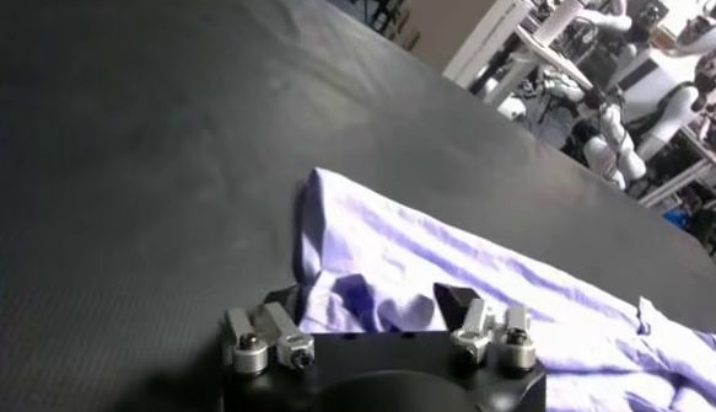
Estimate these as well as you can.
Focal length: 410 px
The spot at x=36, y=28 has a depth from the camera of 0.242 metres.
The spot at x=193, y=343 and the spot at x=233, y=144 sit about 0.142 metres from each other.
Given the spot at x=193, y=343 and the spot at x=392, y=301, the farther one from the lens is the spot at x=392, y=301.
Depth-wise, of the spot at x=111, y=285 and the spot at x=233, y=144, the nearer is the spot at x=111, y=285.
From the viewpoint of this photo, the spot at x=38, y=89 is 0.218 metres away.
In the real scene, the spot at x=111, y=285 and the spot at x=143, y=208 are separated by 0.047 metres, point to point.
